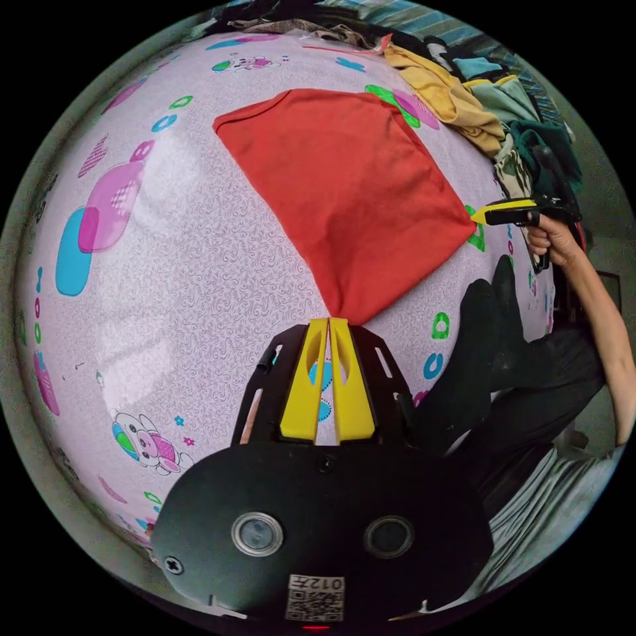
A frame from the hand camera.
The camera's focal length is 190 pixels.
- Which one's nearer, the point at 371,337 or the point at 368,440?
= point at 368,440
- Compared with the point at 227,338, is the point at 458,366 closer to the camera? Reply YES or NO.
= NO
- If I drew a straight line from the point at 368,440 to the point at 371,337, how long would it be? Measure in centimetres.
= 5.8
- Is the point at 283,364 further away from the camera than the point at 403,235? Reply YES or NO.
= NO
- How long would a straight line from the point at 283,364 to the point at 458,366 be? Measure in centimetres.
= 23.7
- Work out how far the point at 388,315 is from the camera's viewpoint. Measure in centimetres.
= 20.4
